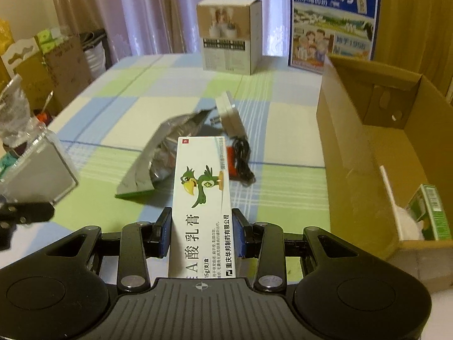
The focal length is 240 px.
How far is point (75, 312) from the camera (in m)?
0.04
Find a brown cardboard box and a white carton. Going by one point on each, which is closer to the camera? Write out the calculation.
Brown cardboard box: at (380, 115), depth ≈ 35.0 cm
White carton: at (201, 252), depth ≈ 11.9 cm
Compare the depths: 11.9 < 35.0
Closer: white carton
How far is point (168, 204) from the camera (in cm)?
30.3
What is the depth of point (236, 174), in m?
0.32
